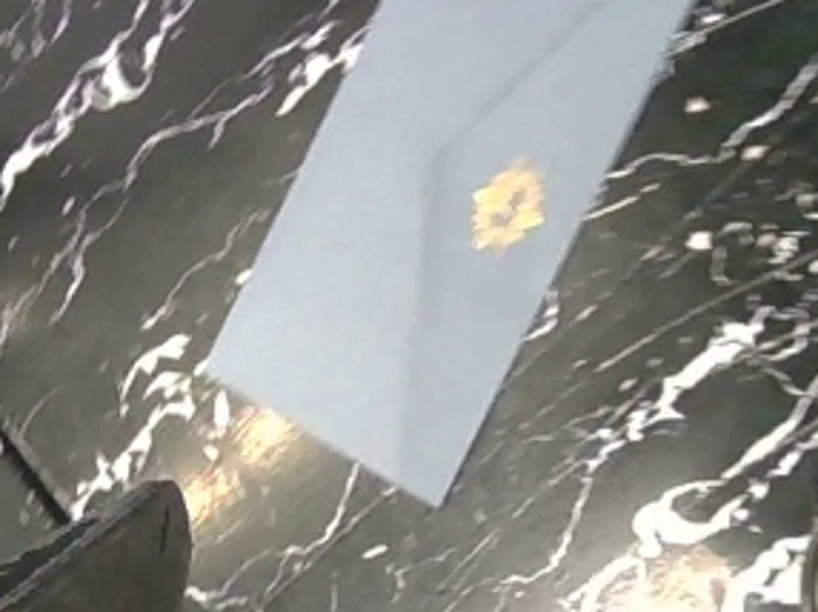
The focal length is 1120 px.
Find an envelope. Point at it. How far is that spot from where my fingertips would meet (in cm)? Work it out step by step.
Where the fingertips would meet: at (509, 507), depth ≈ 14.9 cm
Envelope: at (456, 221), depth ≈ 41.6 cm
Ahead = object depth - fingertip depth = 41.6 - 14.9 = 26.7 cm
Right of the fingertips ≈ -2.3 cm
Down from the fingertips ≈ -7.1 cm
Total distance = sqrt(ahead^2 + right^2 + down^2) = sqrt(26.7^2 + (-2.3)^2 + (-7.1)^2) = 27.7 cm
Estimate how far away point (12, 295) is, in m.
0.464
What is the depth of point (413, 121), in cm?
42.2
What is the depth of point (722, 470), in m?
0.393
